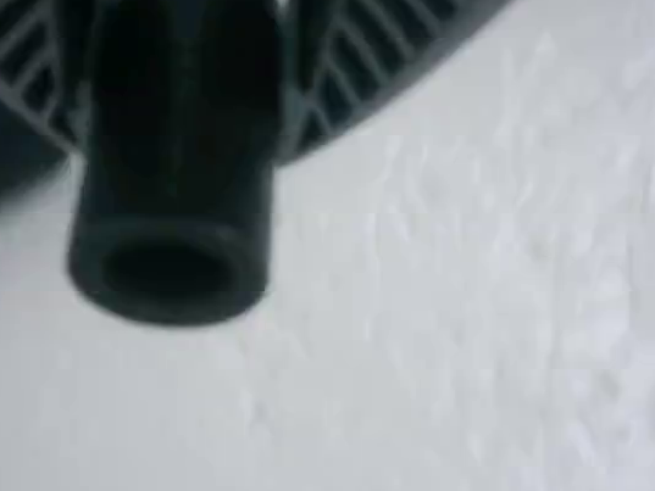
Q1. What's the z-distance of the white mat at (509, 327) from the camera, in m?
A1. 0.235

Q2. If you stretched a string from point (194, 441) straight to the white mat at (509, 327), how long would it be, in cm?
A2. 14.6

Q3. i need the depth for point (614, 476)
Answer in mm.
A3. 257

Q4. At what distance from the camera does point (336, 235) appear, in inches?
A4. 8.7

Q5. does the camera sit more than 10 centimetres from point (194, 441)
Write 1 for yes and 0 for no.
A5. 1

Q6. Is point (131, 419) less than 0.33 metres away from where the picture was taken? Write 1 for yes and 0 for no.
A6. 1

